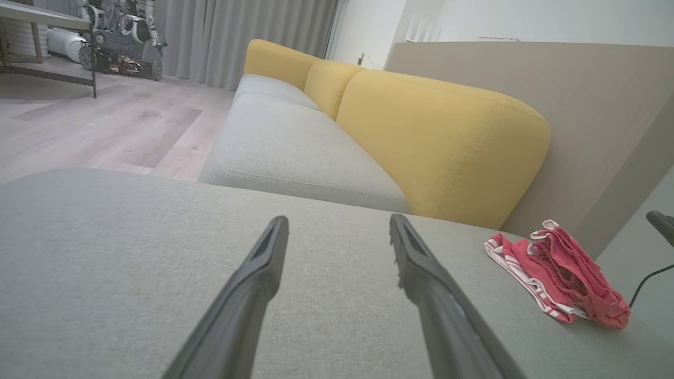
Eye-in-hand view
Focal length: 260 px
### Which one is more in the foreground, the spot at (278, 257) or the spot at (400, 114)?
spot at (278, 257)

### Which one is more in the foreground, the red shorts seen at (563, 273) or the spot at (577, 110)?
red shorts seen at (563, 273)

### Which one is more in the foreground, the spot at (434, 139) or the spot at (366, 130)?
spot at (434, 139)

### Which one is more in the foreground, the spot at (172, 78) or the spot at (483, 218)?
spot at (483, 218)

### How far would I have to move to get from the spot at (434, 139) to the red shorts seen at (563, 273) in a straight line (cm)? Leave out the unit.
49.0

